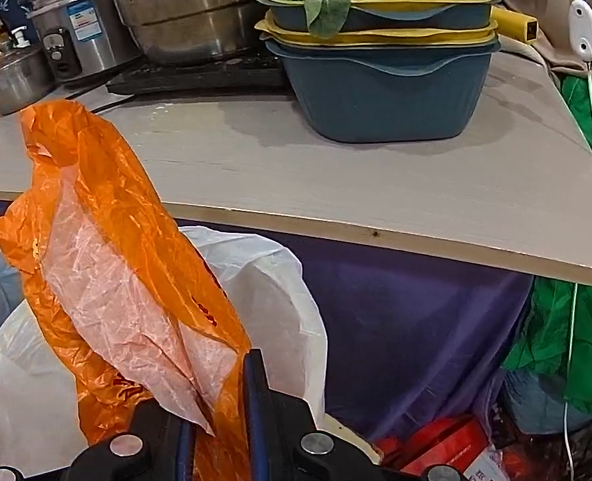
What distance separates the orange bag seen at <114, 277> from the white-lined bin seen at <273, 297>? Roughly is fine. 19cm
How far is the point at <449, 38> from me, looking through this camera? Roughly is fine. 27cm
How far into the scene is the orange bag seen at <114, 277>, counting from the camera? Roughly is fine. 9cm
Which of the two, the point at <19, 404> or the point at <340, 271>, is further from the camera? the point at <340, 271>
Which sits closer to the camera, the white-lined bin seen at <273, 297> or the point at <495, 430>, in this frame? the white-lined bin seen at <273, 297>
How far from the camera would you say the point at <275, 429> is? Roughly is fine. 8cm
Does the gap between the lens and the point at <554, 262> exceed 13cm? yes
